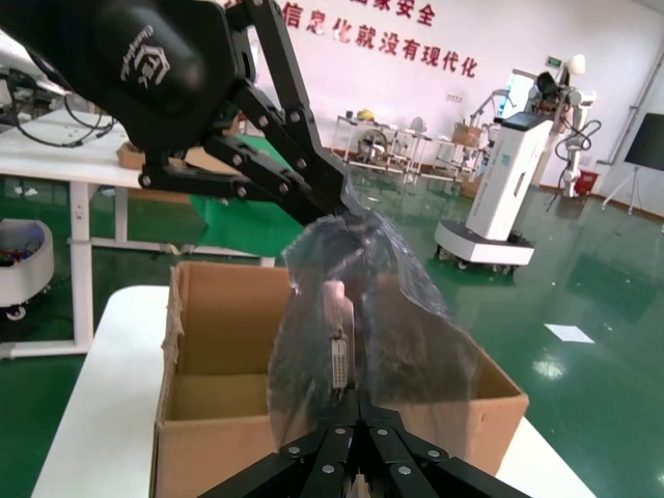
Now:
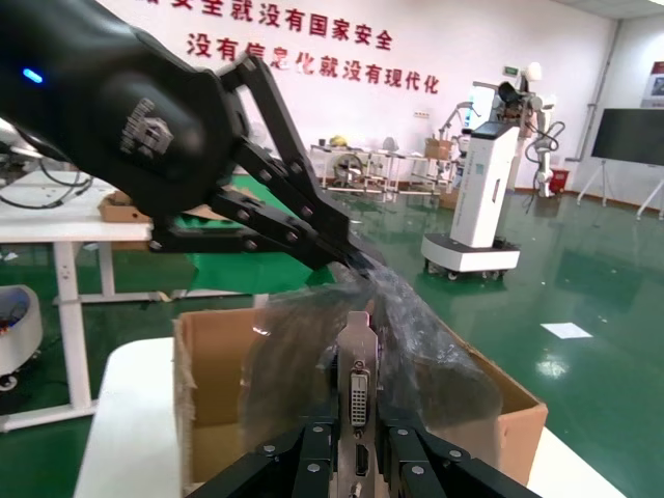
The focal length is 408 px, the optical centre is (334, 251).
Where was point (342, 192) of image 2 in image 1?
[364, 168]
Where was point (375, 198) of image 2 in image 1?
[395, 178]
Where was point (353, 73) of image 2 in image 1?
[390, 46]
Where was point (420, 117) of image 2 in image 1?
[453, 100]
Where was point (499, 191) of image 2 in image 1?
[522, 185]
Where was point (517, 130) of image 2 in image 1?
[550, 124]
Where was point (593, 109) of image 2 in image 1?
[635, 112]
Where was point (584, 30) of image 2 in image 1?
[640, 26]
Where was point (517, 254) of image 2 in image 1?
[531, 251]
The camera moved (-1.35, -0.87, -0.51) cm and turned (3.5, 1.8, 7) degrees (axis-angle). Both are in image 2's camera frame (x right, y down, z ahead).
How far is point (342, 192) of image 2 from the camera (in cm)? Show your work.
Match in image 1: (364, 168)
Lens distortion: small
Corrected for the turn = (364, 168) rotated by (-3.5, -1.8, -7) degrees = (342, 191)
Disparity in y = 191 - 192 = -1 px, too small to triangulate
Estimated depth ~ 620.0 cm
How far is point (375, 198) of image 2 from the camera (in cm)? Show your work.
Match in image 1: (395, 178)
Lens distortion: small
Corrected for the turn = (395, 178) rotated by (-3.5, -1.8, -7) degrees = (374, 198)
Disparity in x = 374 - 375 = -1 px, too small to triangulate
Estimated depth ~ 606.8 cm
